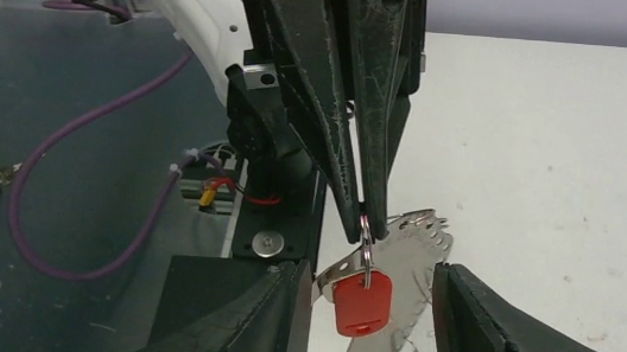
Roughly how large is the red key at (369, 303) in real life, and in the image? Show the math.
Real size ~ 2.1 cm
Endpoints: (334, 307), (390, 302)
Apparent size = sqrt((390 - 334)**2 + (307 - 302)**2) = 56 px
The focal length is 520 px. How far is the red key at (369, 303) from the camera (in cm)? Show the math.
Depth = focal length * real size / apparent size = 520 * 2.1 / 56 = 19.5 cm
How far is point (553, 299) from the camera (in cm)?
48.1
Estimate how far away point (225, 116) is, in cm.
58.5
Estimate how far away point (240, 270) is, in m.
0.47
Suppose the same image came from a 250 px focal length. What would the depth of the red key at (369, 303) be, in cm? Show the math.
Depth = focal length * real size / apparent size = 250 * 2.1 / 56 = 9.4 cm
